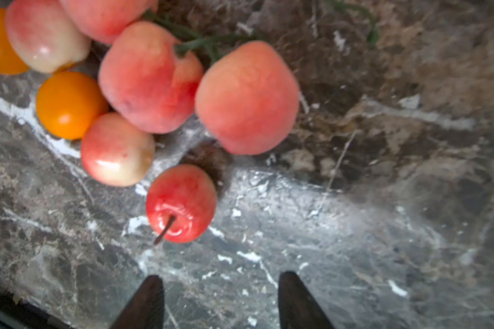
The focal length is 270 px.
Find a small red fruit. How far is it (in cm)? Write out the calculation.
Location: (181, 203)
Opposite edges: (145, 204), (216, 203)
Span in the image = sqrt((216 - 145)^2 + (204 - 203)^2) = 71 px
Real span: about 3.3 cm
Distance = focal length * real span / span in the image = 270 * 3.3 / 71 = 12.5 cm
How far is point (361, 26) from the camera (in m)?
0.108
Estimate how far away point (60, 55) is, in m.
0.125
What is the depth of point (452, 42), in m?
0.101
